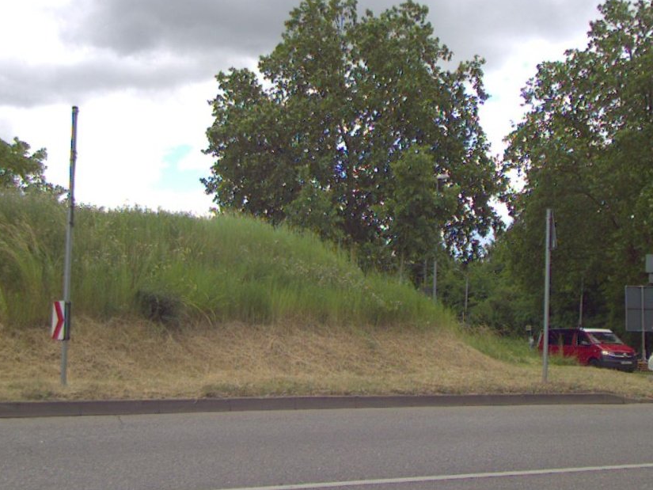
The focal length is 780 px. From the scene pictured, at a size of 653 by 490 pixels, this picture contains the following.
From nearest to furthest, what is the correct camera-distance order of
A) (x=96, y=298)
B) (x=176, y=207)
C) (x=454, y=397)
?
1. (x=454, y=397)
2. (x=96, y=298)
3. (x=176, y=207)

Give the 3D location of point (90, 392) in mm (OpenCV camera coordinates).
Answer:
(-2880, 1719, 9176)

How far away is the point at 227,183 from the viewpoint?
36583 millimetres

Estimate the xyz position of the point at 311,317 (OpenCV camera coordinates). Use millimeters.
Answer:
(-331, 1435, 15954)

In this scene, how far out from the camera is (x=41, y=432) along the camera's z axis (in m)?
7.46

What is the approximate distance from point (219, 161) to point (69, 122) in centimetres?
2624

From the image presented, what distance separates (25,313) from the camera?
483 inches

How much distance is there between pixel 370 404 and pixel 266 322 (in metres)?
4.70

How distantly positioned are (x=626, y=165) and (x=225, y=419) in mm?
36786

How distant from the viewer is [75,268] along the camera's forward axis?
13599mm

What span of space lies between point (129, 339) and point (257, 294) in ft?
10.3

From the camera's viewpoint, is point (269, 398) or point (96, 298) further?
point (96, 298)

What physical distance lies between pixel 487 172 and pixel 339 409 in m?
29.6

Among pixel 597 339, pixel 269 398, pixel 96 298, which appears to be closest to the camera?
pixel 269 398

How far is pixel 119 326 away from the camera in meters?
13.2

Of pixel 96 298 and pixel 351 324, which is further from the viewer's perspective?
pixel 351 324

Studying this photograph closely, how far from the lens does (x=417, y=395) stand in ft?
38.8

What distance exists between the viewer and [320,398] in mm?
10857

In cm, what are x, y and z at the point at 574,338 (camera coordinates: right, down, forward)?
(1090, 403, 3561)

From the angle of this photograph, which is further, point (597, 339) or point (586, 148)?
point (586, 148)

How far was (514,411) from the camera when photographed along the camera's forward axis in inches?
425

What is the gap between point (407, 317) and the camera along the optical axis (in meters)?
17.6

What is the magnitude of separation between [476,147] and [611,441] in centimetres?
3331
